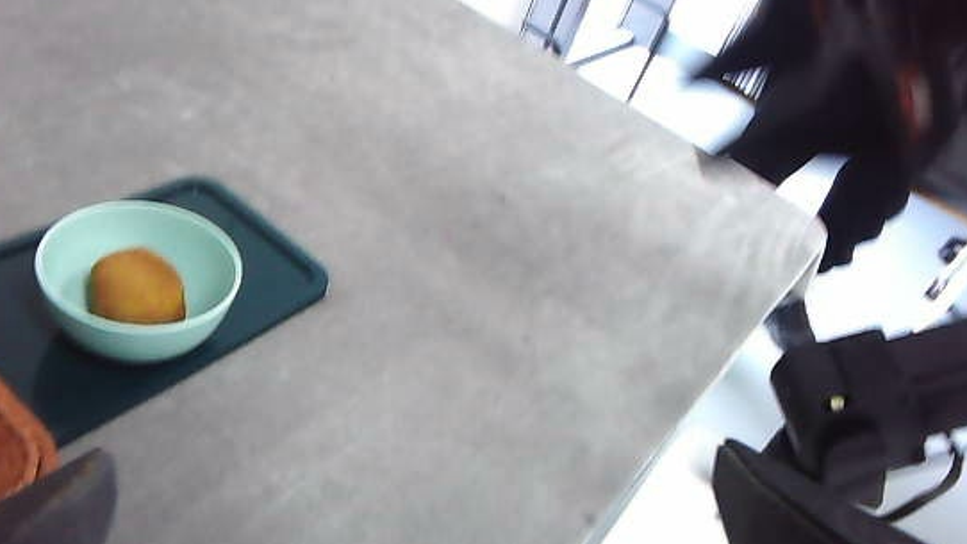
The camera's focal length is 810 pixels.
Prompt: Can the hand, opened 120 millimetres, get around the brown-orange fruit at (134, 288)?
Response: yes

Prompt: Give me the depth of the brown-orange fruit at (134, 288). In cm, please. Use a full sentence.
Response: The distance between the lens and the brown-orange fruit at (134, 288) is 50.4 centimetres.

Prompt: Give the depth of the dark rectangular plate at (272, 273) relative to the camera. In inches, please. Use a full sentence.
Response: Along the camera's viewing axis, the dark rectangular plate at (272, 273) is 24.4 inches out.

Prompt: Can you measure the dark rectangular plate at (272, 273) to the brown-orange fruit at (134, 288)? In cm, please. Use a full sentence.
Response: The direct distance between the dark rectangular plate at (272, 273) and the brown-orange fruit at (134, 288) works out to 13.2 centimetres.

